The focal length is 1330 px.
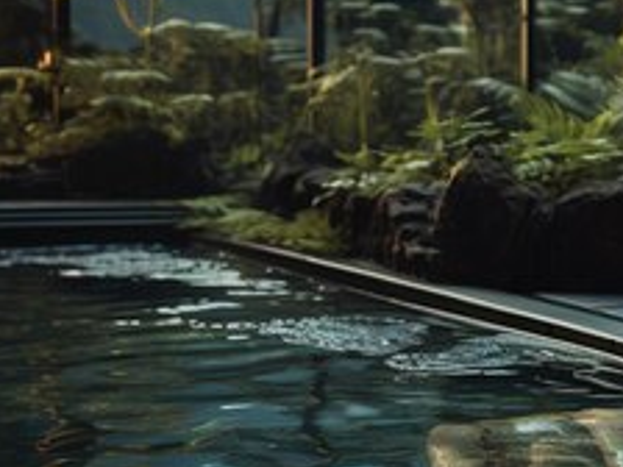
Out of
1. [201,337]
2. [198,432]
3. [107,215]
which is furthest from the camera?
[107,215]

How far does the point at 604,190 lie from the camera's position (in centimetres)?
827

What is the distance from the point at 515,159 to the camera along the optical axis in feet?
31.2

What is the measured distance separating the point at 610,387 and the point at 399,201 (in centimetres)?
436

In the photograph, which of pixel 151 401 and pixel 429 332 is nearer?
pixel 151 401

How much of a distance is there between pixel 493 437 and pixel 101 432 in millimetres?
1356

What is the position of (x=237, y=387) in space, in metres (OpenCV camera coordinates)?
(-0.29, 0.63, 5.57)

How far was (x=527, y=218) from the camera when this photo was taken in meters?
8.47

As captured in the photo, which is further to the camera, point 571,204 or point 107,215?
point 107,215

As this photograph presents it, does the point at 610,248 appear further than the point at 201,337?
Yes

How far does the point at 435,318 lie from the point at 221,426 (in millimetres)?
3006

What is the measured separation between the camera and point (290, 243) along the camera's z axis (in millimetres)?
10872

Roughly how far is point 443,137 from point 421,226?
7.67 ft

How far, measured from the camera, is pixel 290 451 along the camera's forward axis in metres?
4.46

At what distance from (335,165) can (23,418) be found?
839 centimetres

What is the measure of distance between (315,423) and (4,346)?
7.65ft

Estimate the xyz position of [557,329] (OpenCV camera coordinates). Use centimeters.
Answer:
(125, 49, 673)

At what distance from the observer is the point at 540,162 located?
30.0ft

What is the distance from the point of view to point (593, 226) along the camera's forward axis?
8229 mm

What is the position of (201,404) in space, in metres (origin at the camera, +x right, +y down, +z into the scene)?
(-0.41, 0.65, 5.24)

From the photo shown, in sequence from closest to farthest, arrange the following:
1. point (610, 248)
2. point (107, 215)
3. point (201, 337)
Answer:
point (201, 337) < point (610, 248) < point (107, 215)

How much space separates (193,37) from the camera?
17.7 metres

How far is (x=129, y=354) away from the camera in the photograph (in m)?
6.40
